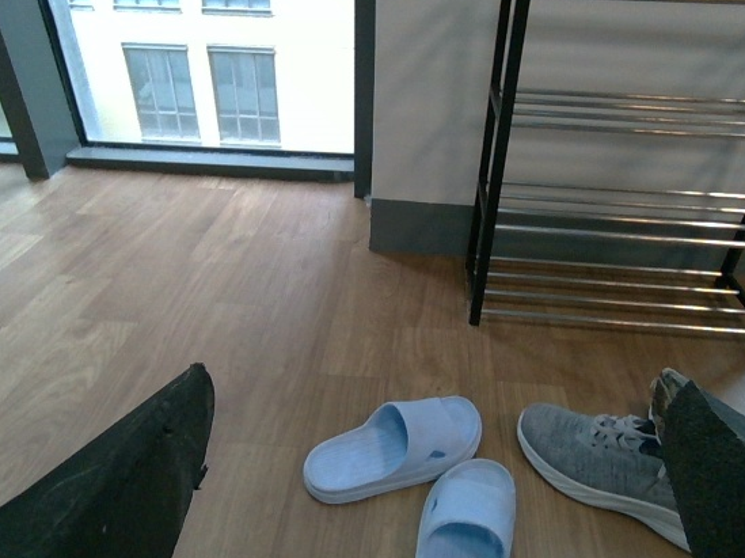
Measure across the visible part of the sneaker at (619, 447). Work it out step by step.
Real span ≈ 11.7 cm
Opposite edges: (594, 505), (634, 417)
Apparent span = sqrt((634 - 594)^2 + (505 - 417)^2) = 97 px
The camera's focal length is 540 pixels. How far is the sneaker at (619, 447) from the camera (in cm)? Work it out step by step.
Distance = focal length * real span / apparent span = 540 * 11.7 / 97 = 65.1 cm
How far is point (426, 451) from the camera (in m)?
0.645
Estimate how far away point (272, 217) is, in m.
1.211
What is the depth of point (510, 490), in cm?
60.9
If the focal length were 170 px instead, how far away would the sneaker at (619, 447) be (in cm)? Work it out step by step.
Distance = focal length * real span / apparent span = 170 * 11.7 / 97 = 20.5 cm
